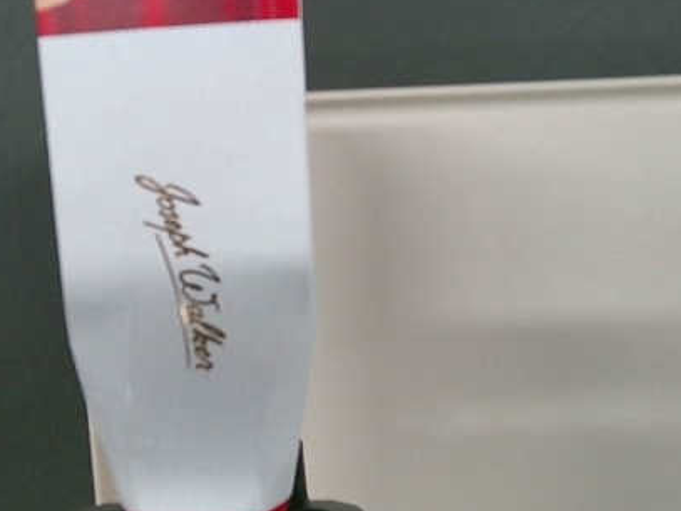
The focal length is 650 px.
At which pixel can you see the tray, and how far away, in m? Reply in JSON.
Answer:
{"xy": [566, 347], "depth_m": 0.312}

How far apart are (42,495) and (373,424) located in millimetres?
163

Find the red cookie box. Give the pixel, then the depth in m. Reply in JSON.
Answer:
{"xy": [176, 248], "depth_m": 0.096}

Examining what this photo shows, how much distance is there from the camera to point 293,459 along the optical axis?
110 mm

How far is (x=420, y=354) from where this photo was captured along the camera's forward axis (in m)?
0.305

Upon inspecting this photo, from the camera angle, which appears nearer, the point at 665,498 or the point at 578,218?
the point at 578,218

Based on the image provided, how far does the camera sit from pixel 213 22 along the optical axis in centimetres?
9.0

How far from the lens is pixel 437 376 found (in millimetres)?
307

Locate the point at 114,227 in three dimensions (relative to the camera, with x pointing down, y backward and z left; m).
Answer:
(-0.004, -0.094, 0.034)

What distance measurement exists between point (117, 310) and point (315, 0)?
0.724 feet

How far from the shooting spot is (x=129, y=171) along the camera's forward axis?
93 mm

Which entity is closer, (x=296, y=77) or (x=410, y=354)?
(x=296, y=77)

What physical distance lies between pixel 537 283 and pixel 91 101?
252 millimetres

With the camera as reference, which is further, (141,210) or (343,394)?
(343,394)

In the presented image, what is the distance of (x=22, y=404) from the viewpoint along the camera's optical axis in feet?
0.957

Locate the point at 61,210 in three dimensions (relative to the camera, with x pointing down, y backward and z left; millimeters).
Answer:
(-7, -93, 42)

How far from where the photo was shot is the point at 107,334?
97 millimetres

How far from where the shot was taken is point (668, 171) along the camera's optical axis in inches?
12.02
